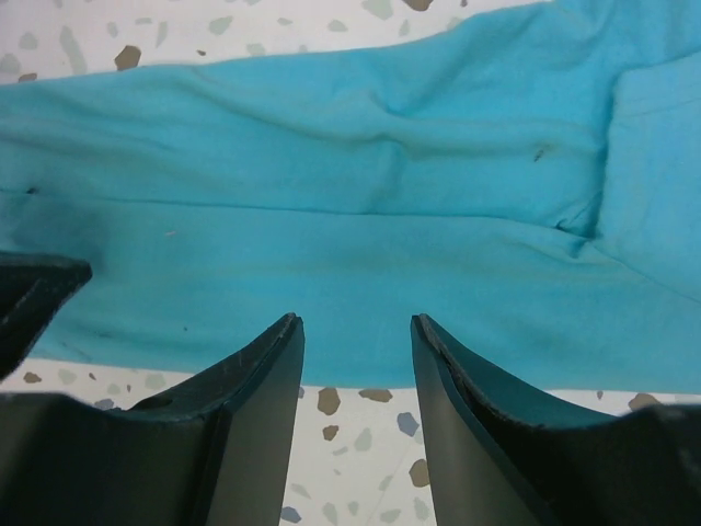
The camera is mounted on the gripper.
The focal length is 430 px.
The depth at the spot at (486, 254) is 228mm.
Along the camera's viewing axis, the spot at (464, 328) is 239mm out.
From the spot at (486, 254) to the spot at (658, 352) it is 102mm.
